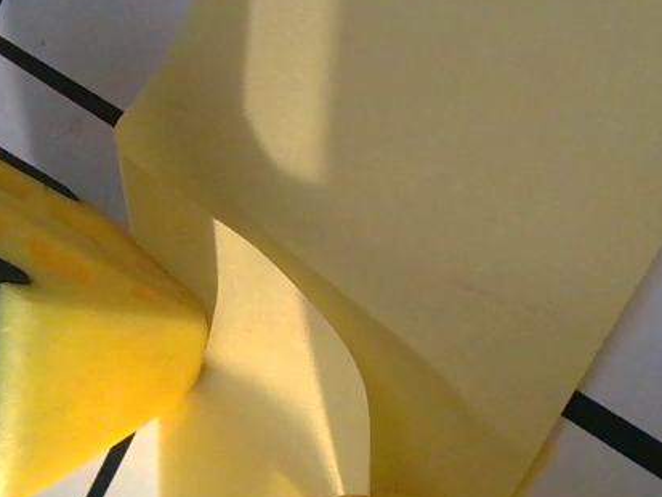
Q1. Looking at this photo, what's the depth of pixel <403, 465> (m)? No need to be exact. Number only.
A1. 0.09

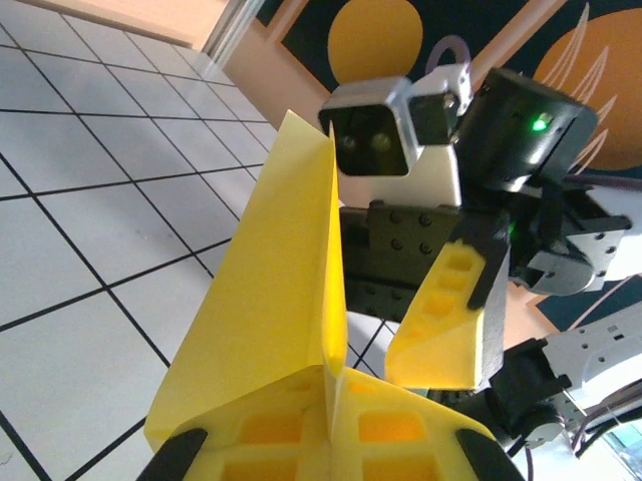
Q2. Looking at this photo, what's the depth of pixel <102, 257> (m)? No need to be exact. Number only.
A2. 0.32

